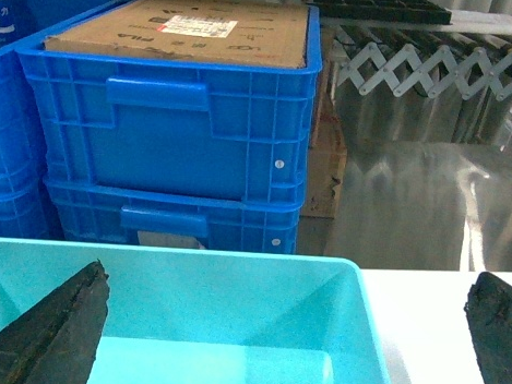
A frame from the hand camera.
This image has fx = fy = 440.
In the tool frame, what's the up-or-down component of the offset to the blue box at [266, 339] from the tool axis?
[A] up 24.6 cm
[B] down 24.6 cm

B

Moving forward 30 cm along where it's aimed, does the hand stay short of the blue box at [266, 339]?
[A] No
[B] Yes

A

